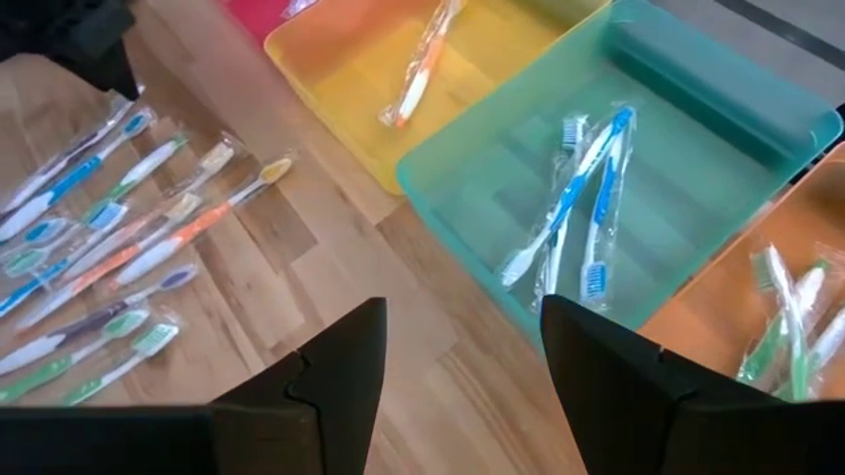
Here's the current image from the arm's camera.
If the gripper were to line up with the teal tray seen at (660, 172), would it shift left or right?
right
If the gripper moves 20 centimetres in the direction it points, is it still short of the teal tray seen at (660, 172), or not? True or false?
true
